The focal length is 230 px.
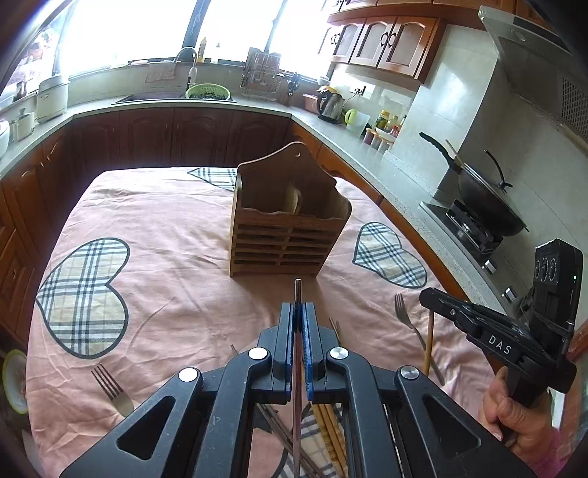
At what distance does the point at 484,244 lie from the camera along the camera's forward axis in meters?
0.63

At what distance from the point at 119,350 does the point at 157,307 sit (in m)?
0.08

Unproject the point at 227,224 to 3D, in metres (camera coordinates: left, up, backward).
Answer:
(0.131, 0.047, -0.435)

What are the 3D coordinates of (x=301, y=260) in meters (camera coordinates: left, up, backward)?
(-0.010, -0.018, -0.369)

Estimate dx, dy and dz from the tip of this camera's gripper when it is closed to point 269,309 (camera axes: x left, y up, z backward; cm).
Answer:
(3.8, -5.2, -20.1)

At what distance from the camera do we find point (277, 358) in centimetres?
7.8

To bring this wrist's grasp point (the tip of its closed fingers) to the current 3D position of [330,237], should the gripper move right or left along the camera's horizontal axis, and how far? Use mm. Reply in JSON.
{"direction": "right", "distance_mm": 53}

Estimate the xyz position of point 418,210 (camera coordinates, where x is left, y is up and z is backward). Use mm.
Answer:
(-422, 134, -709)

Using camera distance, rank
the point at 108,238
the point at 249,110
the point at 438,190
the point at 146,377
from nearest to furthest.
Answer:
the point at 146,377 → the point at 108,238 → the point at 438,190 → the point at 249,110

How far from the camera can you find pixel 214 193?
0.50 metres

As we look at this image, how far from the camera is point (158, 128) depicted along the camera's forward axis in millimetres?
1123

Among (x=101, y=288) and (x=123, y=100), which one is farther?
(x=123, y=100)

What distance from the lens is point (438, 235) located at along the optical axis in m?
0.61

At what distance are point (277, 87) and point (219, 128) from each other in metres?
0.83

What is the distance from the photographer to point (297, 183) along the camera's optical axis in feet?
1.08

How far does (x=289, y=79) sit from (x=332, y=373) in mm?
2232

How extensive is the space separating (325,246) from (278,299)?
108mm

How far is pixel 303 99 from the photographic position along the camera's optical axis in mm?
1820

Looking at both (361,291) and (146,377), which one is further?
(361,291)

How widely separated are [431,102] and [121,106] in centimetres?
173.3

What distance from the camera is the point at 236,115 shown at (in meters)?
1.27

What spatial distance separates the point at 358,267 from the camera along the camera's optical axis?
46.1 cm

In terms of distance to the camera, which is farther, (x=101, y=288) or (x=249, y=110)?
(x=249, y=110)

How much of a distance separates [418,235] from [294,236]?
48.6 centimetres

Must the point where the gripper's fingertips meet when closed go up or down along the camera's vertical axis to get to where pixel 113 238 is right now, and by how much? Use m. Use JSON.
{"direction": "up", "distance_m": 0.053}

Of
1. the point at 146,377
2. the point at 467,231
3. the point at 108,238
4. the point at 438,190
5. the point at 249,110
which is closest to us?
the point at 146,377

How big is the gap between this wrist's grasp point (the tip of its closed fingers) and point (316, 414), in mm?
198
